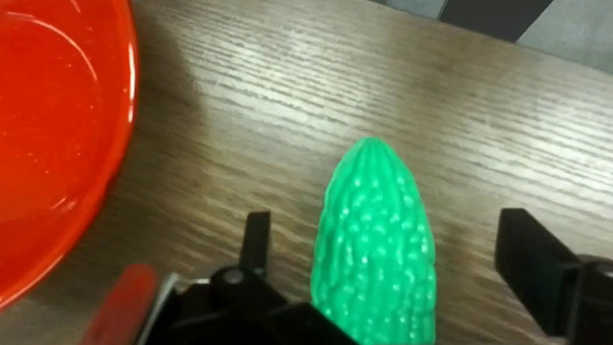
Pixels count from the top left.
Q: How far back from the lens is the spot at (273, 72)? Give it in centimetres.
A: 21.1 centimetres.
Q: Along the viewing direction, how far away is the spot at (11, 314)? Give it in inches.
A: 8.2 inches.
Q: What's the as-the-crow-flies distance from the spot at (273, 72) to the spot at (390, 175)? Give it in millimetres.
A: 68 millimetres.
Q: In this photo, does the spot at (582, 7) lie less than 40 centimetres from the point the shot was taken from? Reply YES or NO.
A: NO.
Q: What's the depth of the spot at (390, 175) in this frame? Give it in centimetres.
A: 18.2 centimetres.
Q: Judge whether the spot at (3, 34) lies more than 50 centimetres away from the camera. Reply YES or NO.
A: NO.
